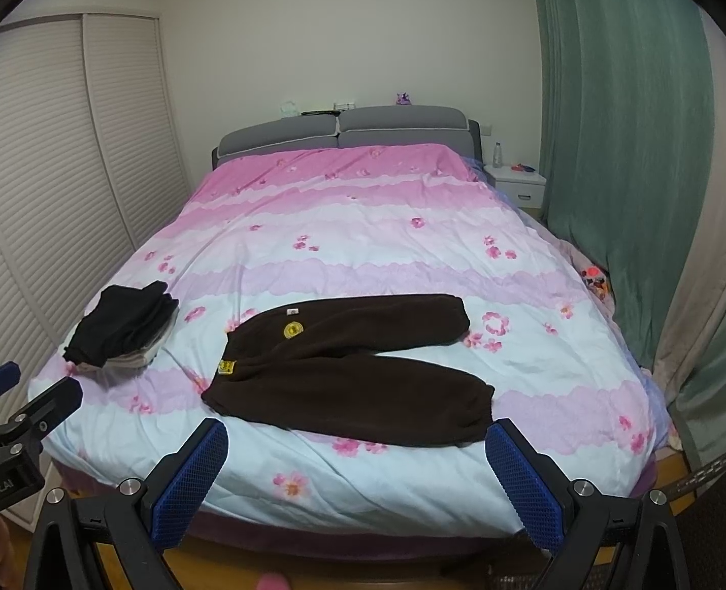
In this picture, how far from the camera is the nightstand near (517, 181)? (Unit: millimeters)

1902

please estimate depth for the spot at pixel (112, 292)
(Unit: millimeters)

745

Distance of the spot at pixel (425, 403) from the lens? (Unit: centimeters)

49

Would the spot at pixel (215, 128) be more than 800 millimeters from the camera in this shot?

yep

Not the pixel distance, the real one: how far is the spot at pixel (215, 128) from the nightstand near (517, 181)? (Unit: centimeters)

230

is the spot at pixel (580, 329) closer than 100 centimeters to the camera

yep

